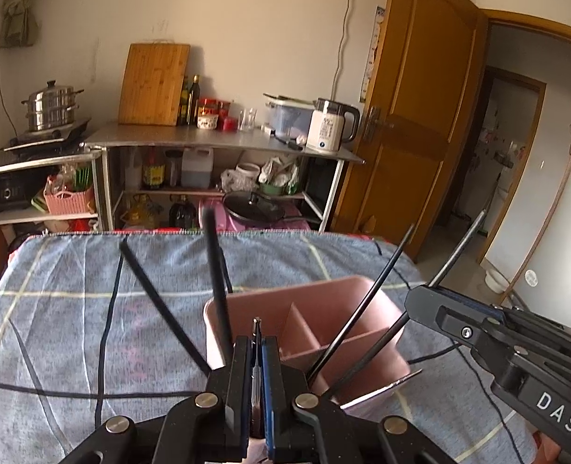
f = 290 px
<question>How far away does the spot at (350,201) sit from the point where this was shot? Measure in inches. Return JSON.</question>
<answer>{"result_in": 59.8}</answer>
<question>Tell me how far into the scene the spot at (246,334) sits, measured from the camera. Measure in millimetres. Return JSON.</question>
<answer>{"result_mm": 205}</answer>
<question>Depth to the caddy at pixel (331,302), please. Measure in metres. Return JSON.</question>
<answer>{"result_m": 0.238}</answer>
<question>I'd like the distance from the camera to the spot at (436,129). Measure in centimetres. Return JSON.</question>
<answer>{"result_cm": 142.0}</answer>
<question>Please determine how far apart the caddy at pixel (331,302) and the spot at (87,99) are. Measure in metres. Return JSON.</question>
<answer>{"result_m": 1.562}</answer>
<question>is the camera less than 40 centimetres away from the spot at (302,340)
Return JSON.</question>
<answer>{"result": true}</answer>
